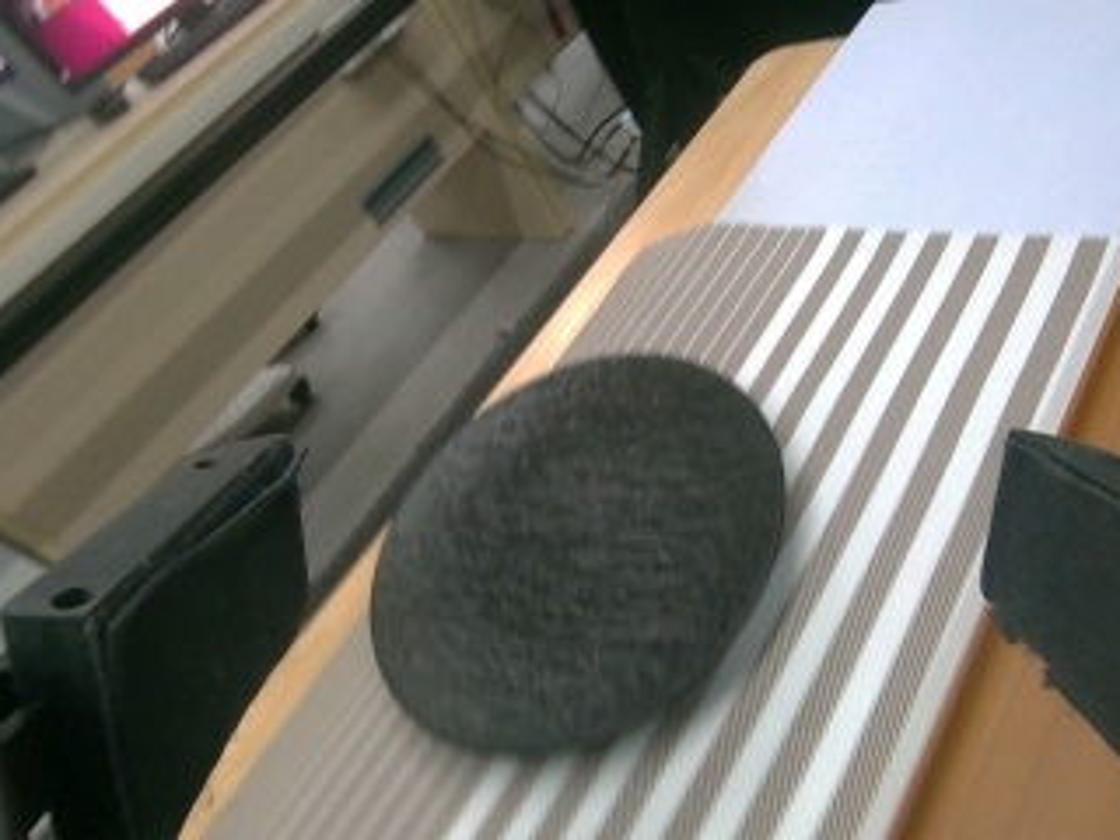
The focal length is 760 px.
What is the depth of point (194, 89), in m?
1.16
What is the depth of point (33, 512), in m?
1.15
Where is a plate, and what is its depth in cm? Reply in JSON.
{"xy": [579, 544], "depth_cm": 35.4}
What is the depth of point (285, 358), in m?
2.06
